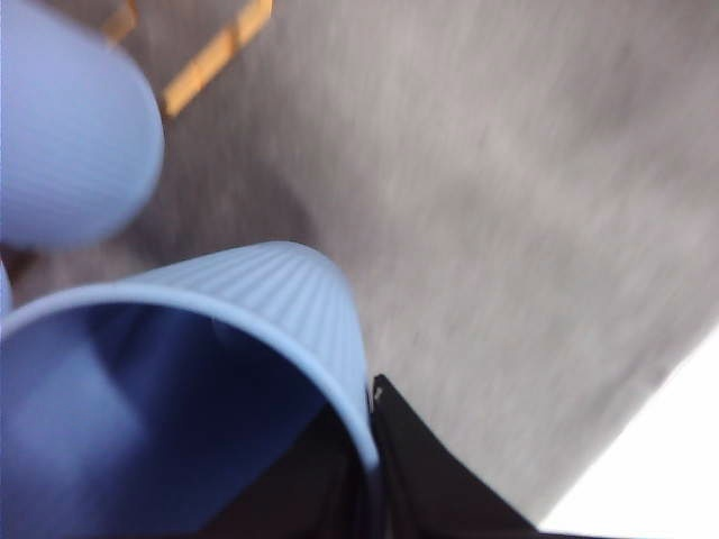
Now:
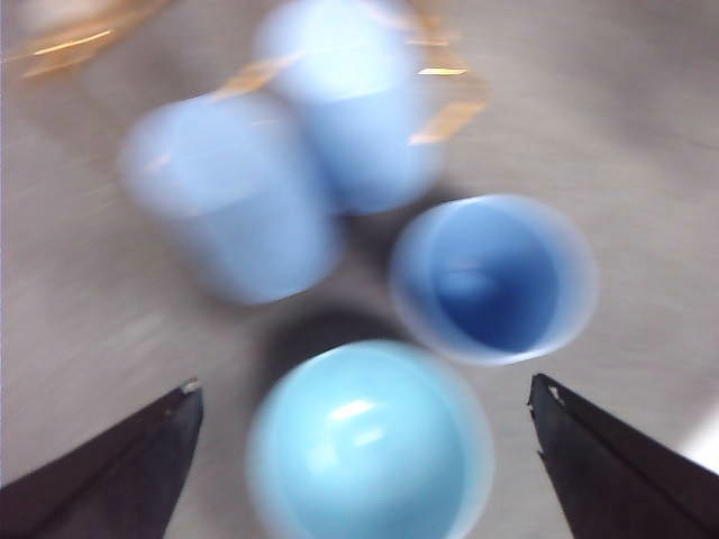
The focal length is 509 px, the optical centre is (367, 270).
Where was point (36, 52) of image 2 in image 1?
out of view
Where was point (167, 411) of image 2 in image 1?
on the gripper
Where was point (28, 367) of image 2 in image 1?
out of view
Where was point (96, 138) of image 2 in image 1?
out of view
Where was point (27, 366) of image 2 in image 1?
out of view
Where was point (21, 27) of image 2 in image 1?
out of view
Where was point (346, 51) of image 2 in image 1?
out of view
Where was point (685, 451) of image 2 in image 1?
[574, 499]
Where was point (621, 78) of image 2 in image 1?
out of view
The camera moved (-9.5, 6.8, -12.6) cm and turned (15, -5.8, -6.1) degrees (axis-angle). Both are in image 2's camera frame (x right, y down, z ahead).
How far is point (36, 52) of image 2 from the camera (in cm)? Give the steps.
Same point in image 1: out of view, so can't triangulate
Depth by eye ≈ 41.5 cm
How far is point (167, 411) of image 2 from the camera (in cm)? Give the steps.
Same point in image 1: it moves with the camera, so can't triangulate
Depth by eye ≈ 10.5 cm
